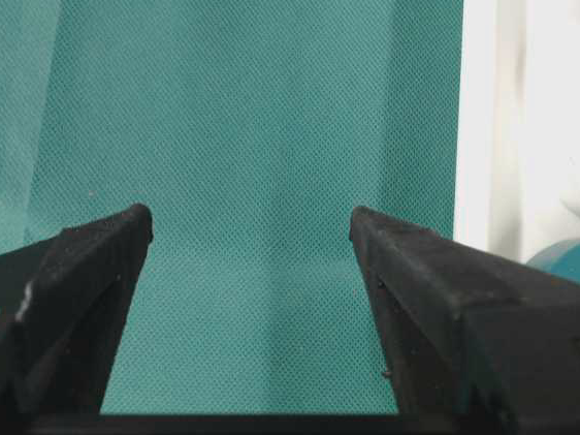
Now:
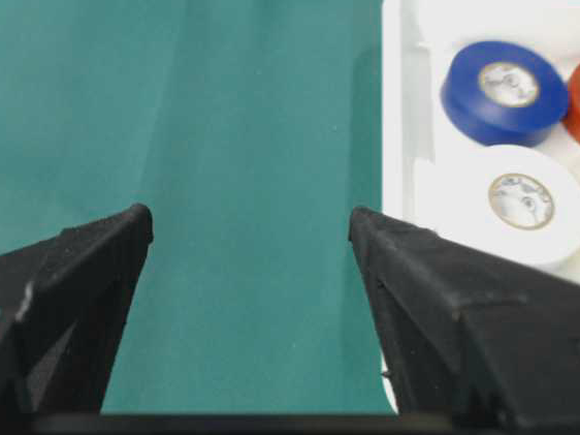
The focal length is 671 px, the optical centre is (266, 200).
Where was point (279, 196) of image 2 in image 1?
[280, 96]
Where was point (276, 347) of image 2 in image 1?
[274, 350]
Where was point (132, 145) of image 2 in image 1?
[35, 1]
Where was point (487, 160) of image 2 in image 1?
out of view
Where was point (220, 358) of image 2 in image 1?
[193, 369]
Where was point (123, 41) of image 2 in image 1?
out of view
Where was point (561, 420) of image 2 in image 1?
on the gripper
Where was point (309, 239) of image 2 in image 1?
[325, 171]
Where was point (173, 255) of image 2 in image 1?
[116, 205]
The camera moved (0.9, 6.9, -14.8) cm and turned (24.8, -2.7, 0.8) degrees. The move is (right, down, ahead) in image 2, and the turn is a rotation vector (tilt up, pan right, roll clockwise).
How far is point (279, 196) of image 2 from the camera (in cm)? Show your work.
In image 1: (280, 96)
Lens distortion: small
Corrected for the turn = (280, 96) rotated by (-24.8, 2.7, -0.8) degrees = (314, 392)
Disparity in y = 392 - 196 = 196 px
Pixels from centre = 392 - 200 = 192 px
Depth = (focal length * move down - pixels from centre * move ahead) / disparity = (671 * 6.9 - 192 * (-14.8)) / 196 = (4629.9 - (-2841.6)) / 196 = 7471.5 / 196 = 38.1 cm
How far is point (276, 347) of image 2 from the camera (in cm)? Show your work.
In image 1: (274, 350)
Lens distortion: small
Corrected for the turn = (274, 350) rotated by (-24.8, 2.7, -0.8) degrees = (317, 713)
Disparity in y = 713 - 347 = 366 px
Pixels from centre = 713 - 200 = 513 px
Depth = (focal length * move down - pixels from centre * move ahead) / disparity = (671 * 6.9 - 513 * (-14.8)) / 366 = (4629.9 - (-7592.4)) / 366 = 12222.3 / 366 = 33.4 cm
